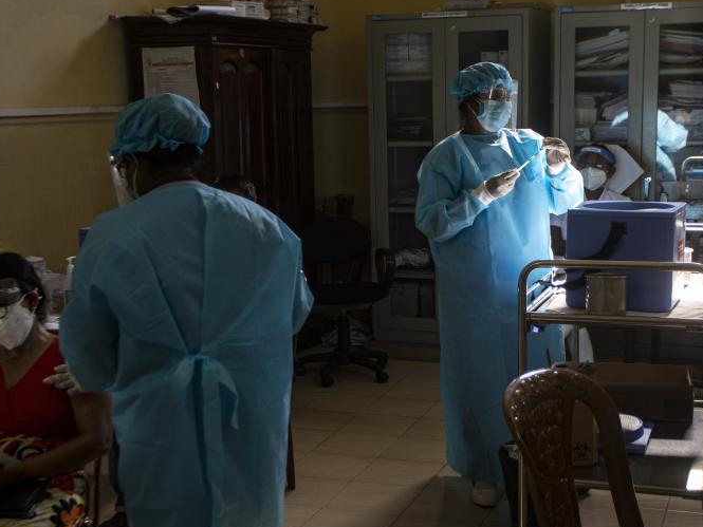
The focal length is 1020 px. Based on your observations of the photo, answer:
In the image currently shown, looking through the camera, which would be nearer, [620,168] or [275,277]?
[275,277]

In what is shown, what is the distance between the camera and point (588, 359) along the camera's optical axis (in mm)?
3737

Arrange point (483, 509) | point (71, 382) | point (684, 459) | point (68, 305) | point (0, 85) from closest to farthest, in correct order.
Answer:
point (68, 305) < point (71, 382) < point (684, 459) < point (483, 509) < point (0, 85)

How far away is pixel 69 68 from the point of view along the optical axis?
462cm

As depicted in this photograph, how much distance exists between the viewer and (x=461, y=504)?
3.61 m

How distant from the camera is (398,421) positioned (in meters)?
4.56

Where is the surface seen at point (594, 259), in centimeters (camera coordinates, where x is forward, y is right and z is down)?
(283, 68, -1)

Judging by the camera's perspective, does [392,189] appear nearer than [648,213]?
No

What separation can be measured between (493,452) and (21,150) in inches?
91.8

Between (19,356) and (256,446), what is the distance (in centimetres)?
79

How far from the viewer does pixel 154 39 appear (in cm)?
495

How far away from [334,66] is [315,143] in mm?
469

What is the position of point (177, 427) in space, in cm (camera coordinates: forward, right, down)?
(206, -35, 33)

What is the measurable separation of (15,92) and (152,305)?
2591mm

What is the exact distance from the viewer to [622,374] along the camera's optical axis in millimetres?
3077

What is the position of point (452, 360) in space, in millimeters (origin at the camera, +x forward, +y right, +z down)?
(3571, 356, 342)

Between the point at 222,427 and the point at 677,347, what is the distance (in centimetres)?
365

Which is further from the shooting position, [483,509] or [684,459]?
[483,509]

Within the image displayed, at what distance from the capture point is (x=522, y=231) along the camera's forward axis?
3.51 metres

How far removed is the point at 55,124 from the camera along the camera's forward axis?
4.51 meters

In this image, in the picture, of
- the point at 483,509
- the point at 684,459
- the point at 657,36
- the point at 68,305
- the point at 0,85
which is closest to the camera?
the point at 68,305

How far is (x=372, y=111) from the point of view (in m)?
5.59

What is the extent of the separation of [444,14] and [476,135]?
2000 millimetres
